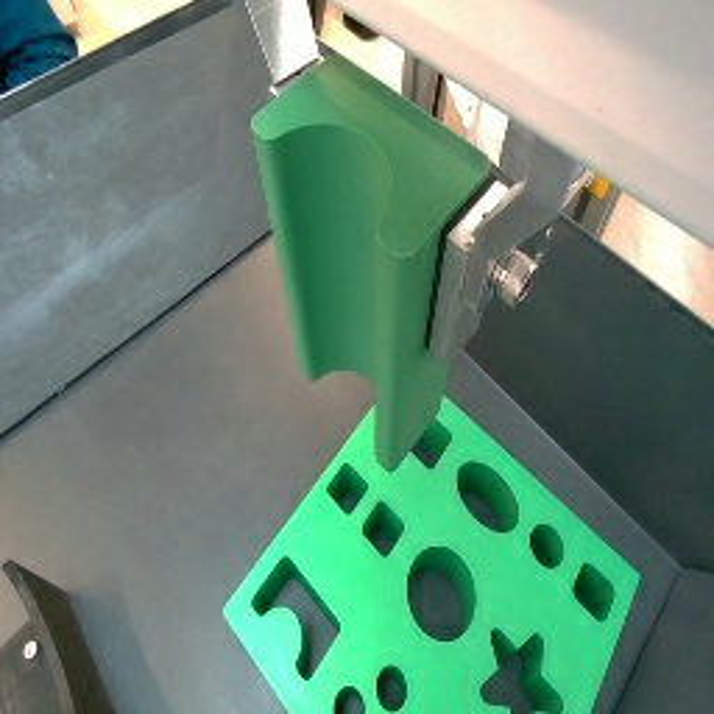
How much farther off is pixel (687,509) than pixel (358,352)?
About 17.7 cm.

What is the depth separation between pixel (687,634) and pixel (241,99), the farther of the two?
Just about 21.4 cm.

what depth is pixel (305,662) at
The camera is 34.8 cm from pixel (305,662).

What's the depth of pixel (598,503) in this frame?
41.0 cm, roughly.

